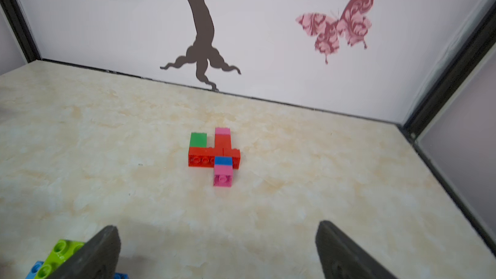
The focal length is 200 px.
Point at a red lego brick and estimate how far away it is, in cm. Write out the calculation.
Position in the image: (202, 155)
Opposite edges: (188, 156), (214, 157)
Apparent size = √((214 - 188)² + (157 - 156)²) = 26 px
Real size ≈ 4.8 cm
Depth = focal length · real size / apparent size = 200 · 4.8 / 26 = 36.9 cm
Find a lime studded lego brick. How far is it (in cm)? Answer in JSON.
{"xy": [66, 248], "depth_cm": 16.9}
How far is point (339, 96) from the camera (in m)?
0.589
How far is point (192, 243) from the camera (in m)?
0.287
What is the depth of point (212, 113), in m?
0.522
